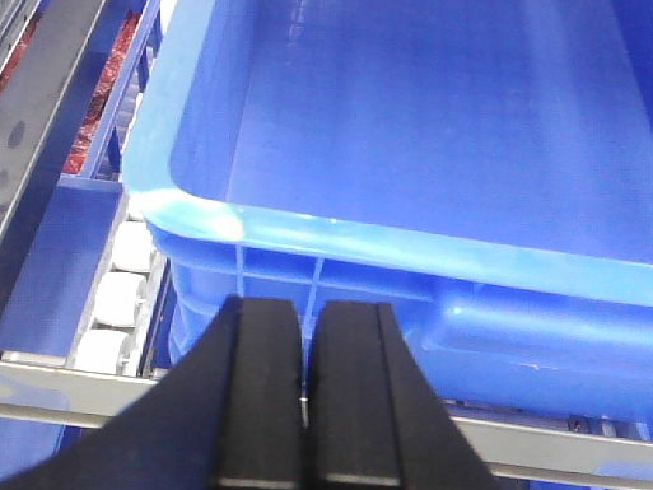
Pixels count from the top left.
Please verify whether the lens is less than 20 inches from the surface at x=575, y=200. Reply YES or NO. YES
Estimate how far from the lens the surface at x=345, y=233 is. about 7.9 inches
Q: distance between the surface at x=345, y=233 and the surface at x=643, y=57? about 15.1 inches
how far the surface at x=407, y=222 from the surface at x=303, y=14 about 7.9 inches
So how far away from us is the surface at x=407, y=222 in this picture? about 15.4 inches
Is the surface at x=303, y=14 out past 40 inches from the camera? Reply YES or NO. NO
